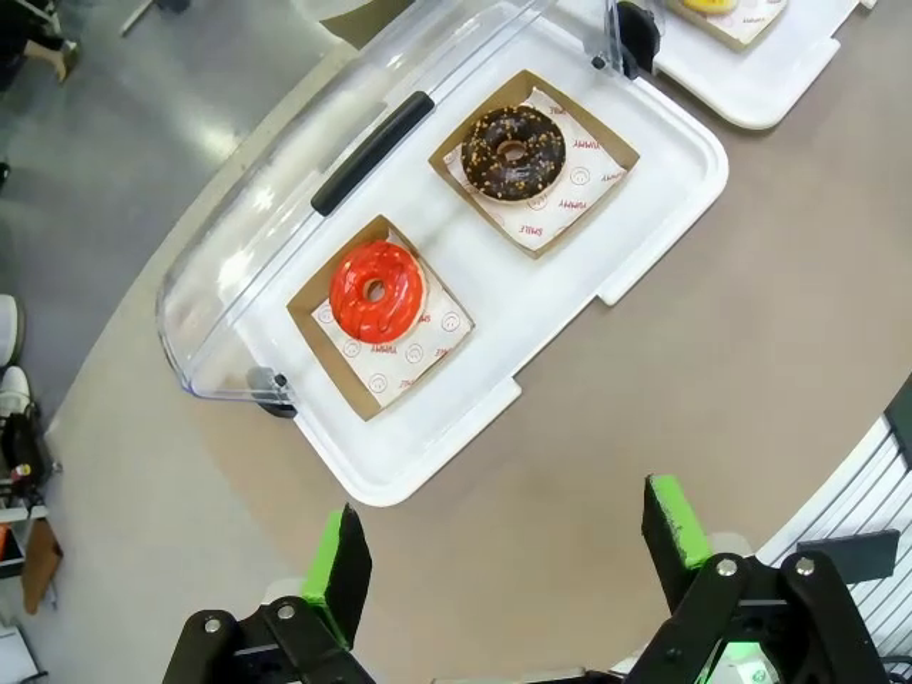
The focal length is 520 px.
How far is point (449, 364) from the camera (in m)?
0.461
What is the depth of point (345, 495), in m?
0.482
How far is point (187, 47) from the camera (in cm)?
186.6
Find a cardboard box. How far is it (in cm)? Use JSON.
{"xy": [517, 89], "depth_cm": 44.3}
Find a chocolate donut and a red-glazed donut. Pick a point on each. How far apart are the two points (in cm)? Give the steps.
Chocolate donut: at (515, 148), depth ≈ 43.4 cm
Red-glazed donut: at (378, 291), depth ≈ 46.2 cm
Gap across the image ≈ 17.5 cm
Depth gap = 46.2 - 43.4 = 2.8 cm
Distance = √(gap across the image² + depth gap²) = √(17.5² + 2.8²) = 17.7 cm
